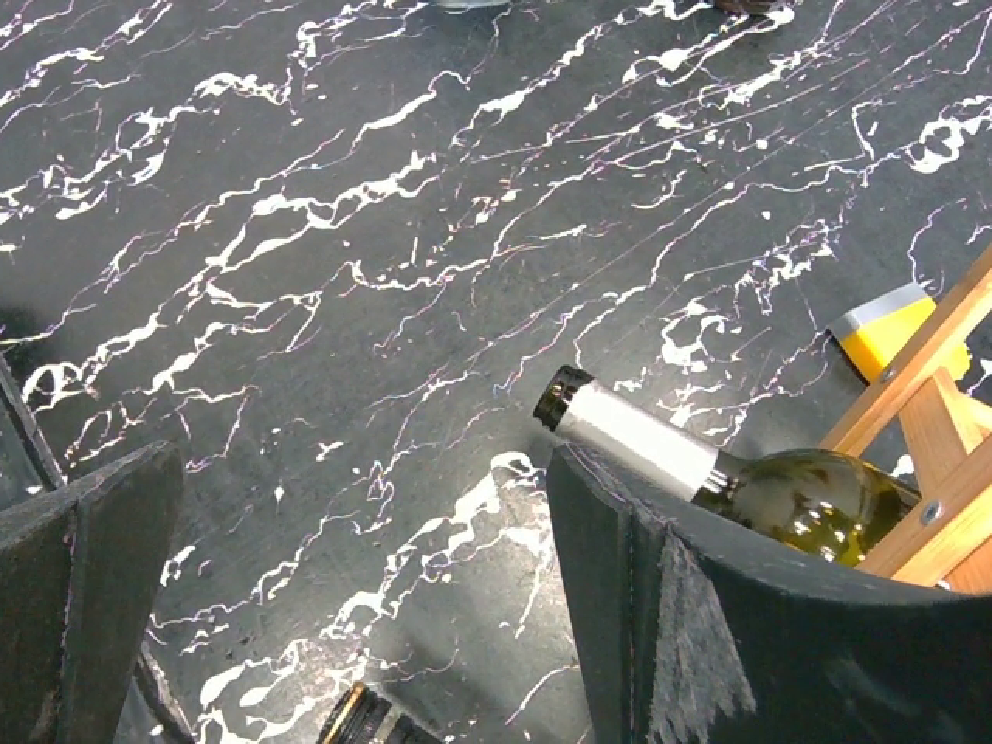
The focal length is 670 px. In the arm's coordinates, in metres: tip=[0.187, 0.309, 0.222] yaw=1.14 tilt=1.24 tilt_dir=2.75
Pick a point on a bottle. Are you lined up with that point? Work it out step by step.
Bottle: pixel (808, 496)
Going straight down, the gripper lands at: (429, 559)
Error right in the image ~ 0.144 m
Error up in the image ~ 0.008 m
Image right, in the arm's axes = (cos(yaw), sin(yaw)) = (cos(1.14), sin(1.14)) = (0.418, 0.909)
Image up, in the arm's axes = (-sin(yaw), cos(yaw)) = (-0.909, 0.418)
Move = error right * image right + error up * image up = 0.144 * (0.418, 0.909) + 0.008 * (-0.909, 0.418) = (0.053, 0.134) m
Goal = tip + move = (0.187, 0.309) + (0.053, 0.134) = (0.240, 0.443) m
Distance to move = sqrt(0.053**2 + 0.134**2) = 0.144 m
Lined up (within 0.02 m)? 0.144 >= 0.02, so no
